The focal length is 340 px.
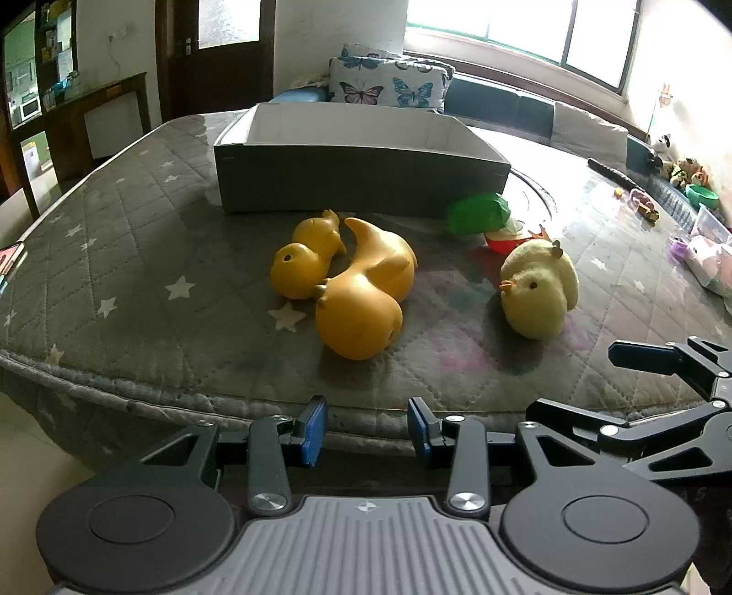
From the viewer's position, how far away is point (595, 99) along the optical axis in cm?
195.6

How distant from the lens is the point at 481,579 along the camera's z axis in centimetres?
3.9

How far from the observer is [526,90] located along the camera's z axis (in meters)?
1.827

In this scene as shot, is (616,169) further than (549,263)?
Yes

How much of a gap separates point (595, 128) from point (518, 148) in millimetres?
1700

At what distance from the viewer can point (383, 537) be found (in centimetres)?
5.1

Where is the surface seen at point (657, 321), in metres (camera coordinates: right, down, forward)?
(0.305, 0.000, 0.262)

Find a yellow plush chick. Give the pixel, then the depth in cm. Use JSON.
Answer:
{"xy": [538, 293], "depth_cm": 19.9}

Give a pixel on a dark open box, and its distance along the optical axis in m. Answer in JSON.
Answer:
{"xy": [361, 176], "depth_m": 0.286}

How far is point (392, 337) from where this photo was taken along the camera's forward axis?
0.636 feet

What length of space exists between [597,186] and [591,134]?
167.2 centimetres

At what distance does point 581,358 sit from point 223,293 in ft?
0.876

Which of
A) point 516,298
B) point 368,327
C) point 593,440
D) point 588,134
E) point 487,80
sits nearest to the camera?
point 593,440

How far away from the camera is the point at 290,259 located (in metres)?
0.206

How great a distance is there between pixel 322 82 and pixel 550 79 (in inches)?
74.32

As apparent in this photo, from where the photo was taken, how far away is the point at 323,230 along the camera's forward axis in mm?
223

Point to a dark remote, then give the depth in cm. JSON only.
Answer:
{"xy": [603, 169], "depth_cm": 62.6}

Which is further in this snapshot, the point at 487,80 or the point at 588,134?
the point at 487,80

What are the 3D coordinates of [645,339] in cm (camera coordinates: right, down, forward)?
(26.0, 1.8, 24.1)

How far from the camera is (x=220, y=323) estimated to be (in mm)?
208
